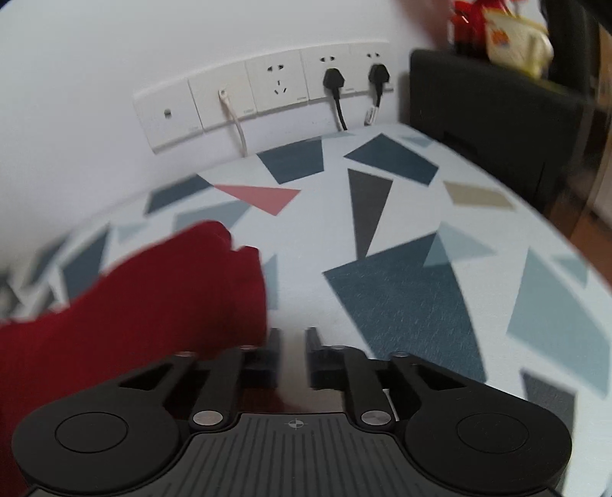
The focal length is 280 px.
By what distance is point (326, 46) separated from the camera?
34.7cm

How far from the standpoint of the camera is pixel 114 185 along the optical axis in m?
0.387

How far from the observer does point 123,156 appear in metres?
0.365

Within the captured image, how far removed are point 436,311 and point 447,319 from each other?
0.011 meters

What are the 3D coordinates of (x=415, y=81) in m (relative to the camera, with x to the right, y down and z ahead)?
(0.205, -0.309, 0.370)

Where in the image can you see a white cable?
(233, 119)

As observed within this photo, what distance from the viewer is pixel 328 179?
0.341 m

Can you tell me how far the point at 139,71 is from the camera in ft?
0.959

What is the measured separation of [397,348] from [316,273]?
3.71 inches

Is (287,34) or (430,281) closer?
(430,281)

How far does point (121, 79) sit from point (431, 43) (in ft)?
1.754

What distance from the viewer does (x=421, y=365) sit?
0.260 ft

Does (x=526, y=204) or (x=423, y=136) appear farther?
(x=423, y=136)

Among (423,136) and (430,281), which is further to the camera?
(423,136)

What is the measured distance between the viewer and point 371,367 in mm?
82

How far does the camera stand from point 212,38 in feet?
0.978

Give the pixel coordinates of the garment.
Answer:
(153, 298)

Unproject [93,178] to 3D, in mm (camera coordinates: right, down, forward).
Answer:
(-316, -141, 362)

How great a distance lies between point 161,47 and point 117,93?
92mm
